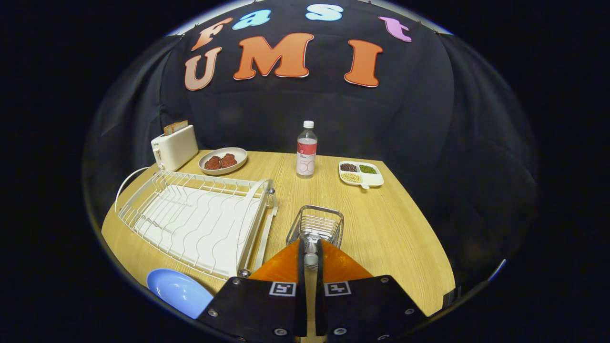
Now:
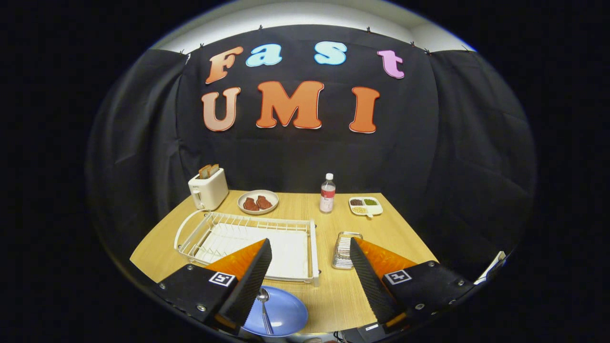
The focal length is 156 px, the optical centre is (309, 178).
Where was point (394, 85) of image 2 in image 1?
[400, 47]
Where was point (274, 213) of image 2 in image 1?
[238, 173]
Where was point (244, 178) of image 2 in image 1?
[220, 137]
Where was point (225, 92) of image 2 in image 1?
[206, 53]
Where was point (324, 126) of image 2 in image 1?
[312, 76]
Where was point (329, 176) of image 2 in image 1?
[308, 124]
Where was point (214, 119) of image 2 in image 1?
[193, 79]
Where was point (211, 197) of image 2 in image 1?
[171, 156]
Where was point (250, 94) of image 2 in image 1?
[231, 50]
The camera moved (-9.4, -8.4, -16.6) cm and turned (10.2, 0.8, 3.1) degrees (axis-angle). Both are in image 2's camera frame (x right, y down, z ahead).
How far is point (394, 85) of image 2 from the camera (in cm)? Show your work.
Same point in image 1: (400, 47)
Lens distortion: too large to triangulate
Depth by eye ≈ 62.5 cm
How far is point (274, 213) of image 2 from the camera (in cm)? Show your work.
Same point in image 1: (238, 173)
Lens distortion: too large to triangulate
Depth by eye ≈ 63.1 cm
